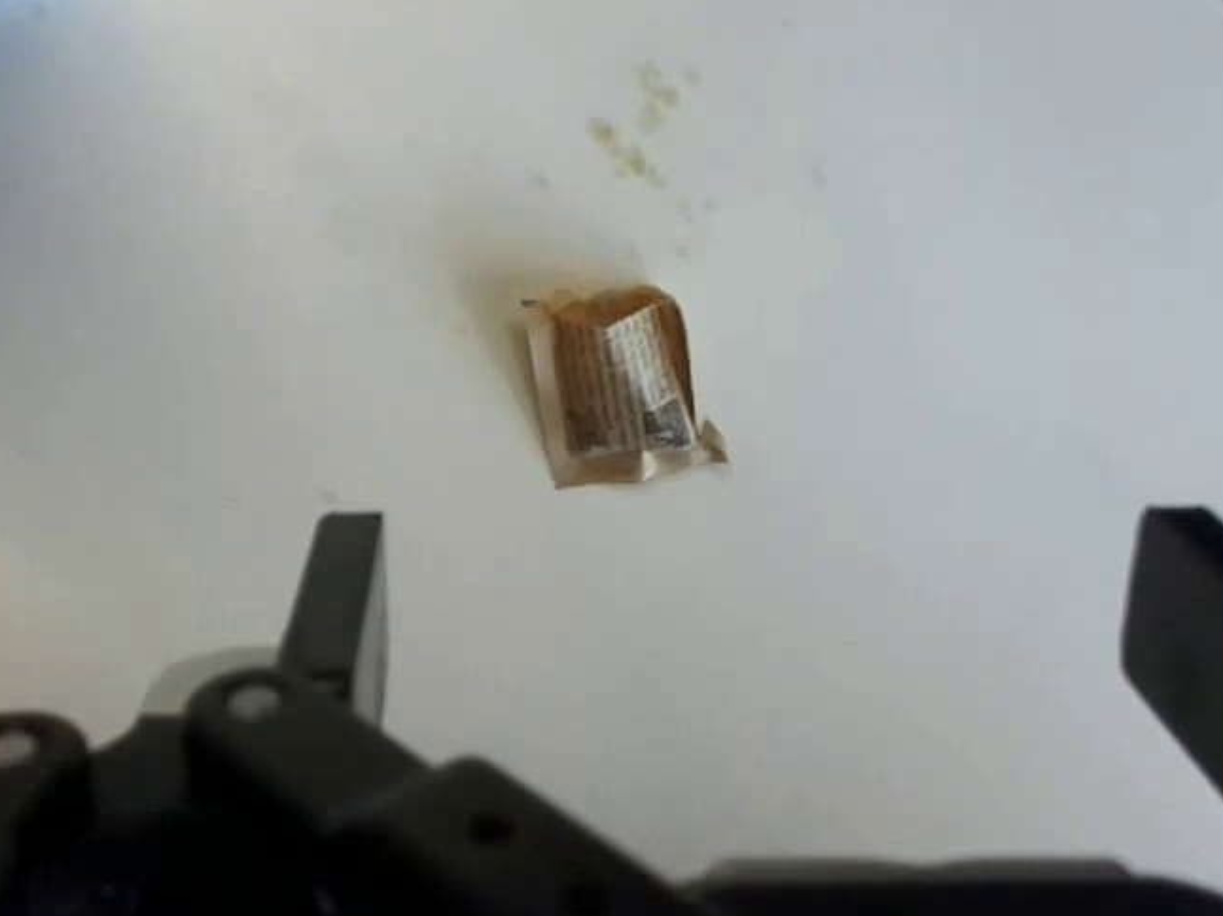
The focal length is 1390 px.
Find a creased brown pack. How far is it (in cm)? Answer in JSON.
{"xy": [633, 434], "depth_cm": 33.0}
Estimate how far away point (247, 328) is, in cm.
33.6
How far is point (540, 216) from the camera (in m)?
0.328
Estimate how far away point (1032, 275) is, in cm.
33.5
